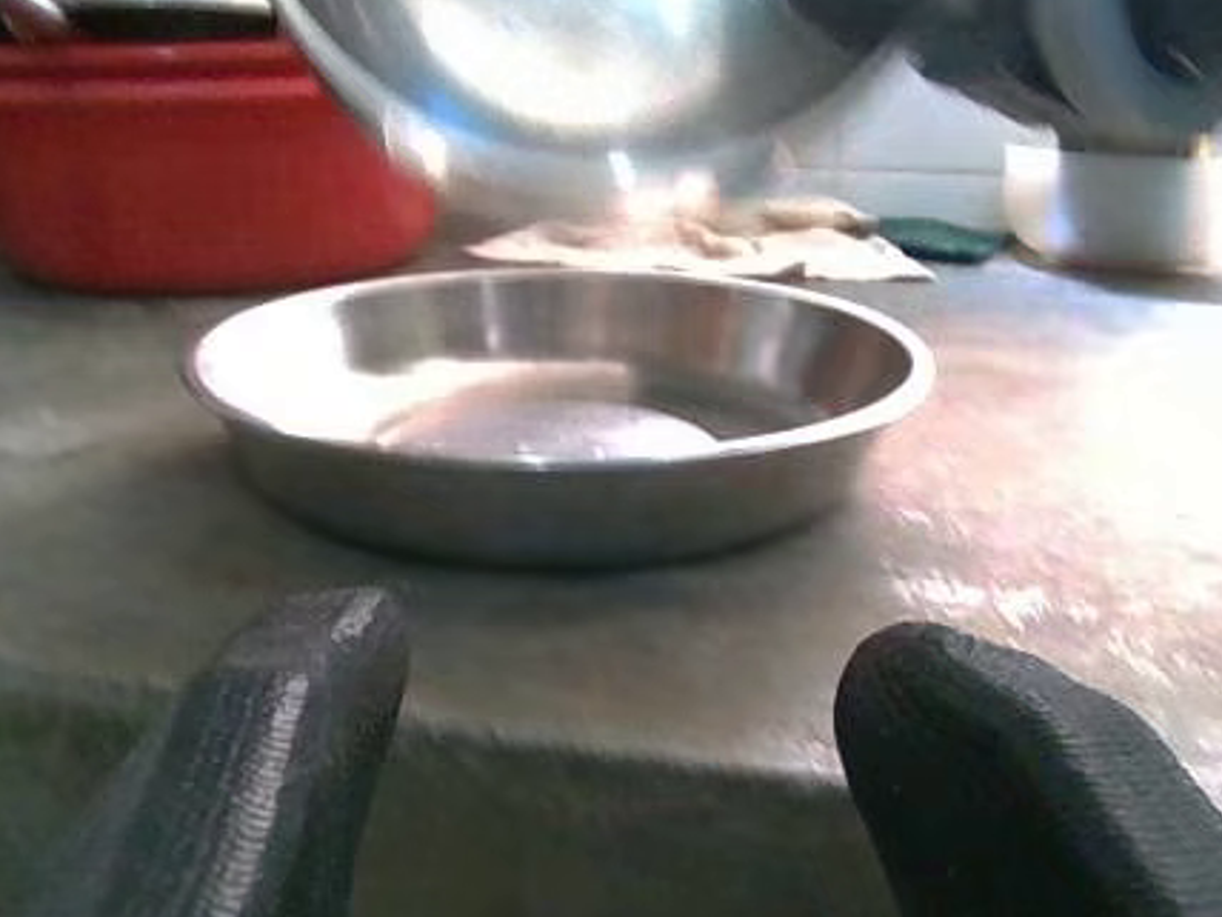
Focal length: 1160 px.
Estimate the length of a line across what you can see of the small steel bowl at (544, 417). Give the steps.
Actual size ≈ 14.5 cm
Endpoints: (218, 417), (903, 417)
Size in pixels = 903 − 218 = 685 px
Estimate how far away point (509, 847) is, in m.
0.196
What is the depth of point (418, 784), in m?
0.196
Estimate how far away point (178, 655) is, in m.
0.214
